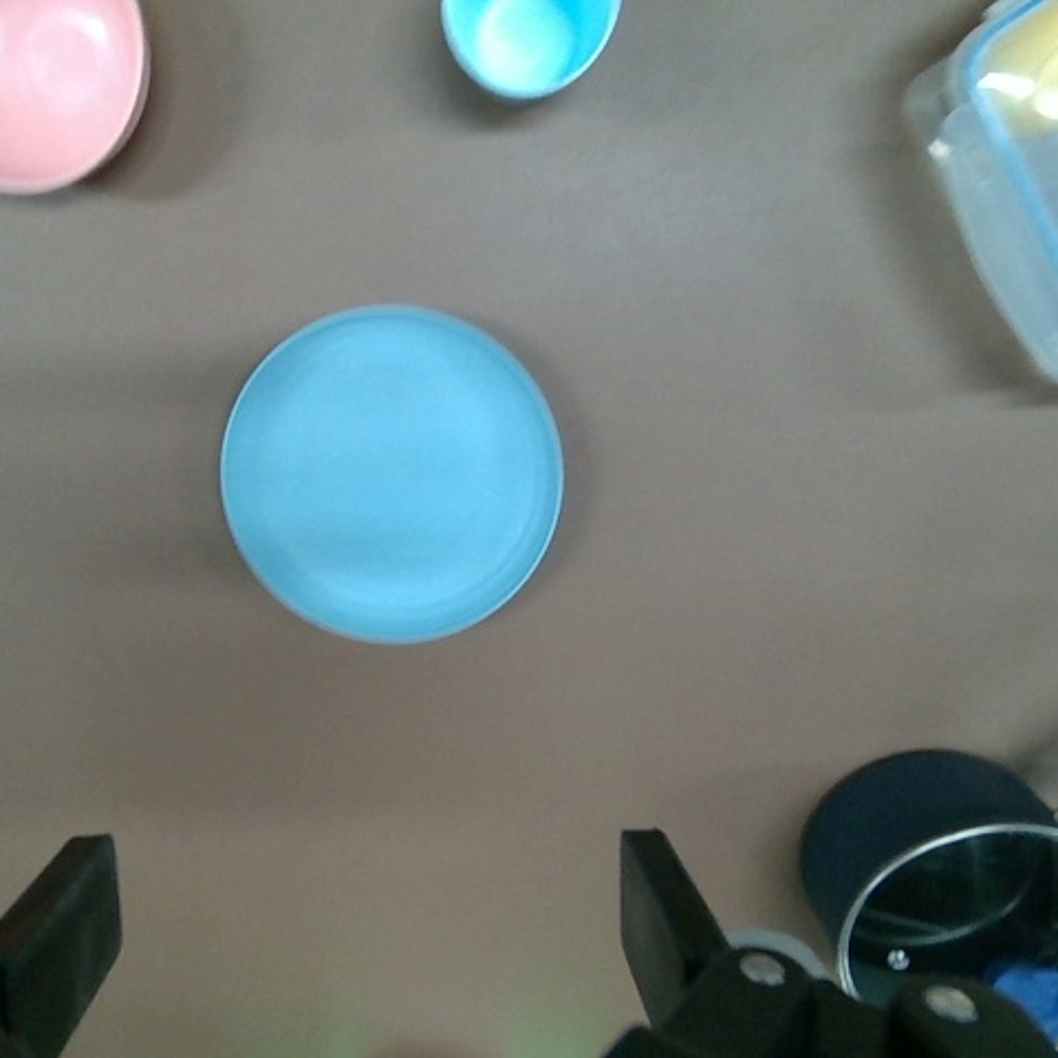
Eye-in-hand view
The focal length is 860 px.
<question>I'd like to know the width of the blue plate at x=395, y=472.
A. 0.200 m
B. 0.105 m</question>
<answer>A.</answer>
